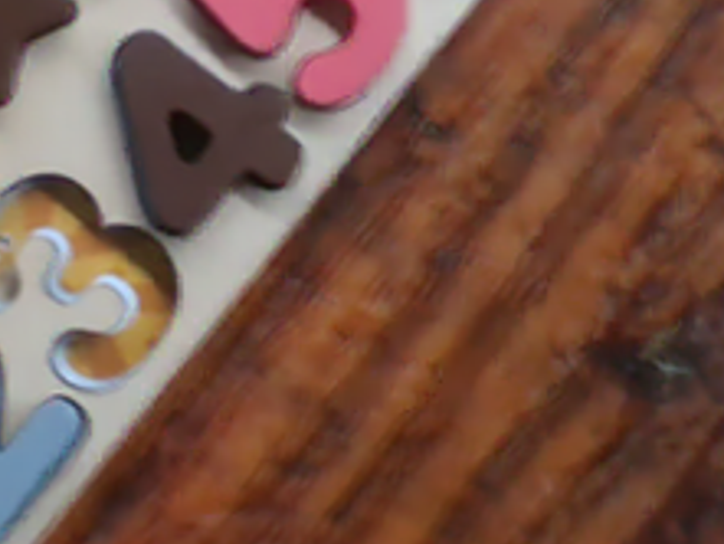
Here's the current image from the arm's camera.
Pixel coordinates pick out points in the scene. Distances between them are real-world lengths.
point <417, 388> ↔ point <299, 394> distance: 1 inch
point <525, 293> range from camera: 13 inches
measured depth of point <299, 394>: 13 inches
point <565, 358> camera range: 13 inches
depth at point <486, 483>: 13 inches
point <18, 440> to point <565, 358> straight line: 5 inches
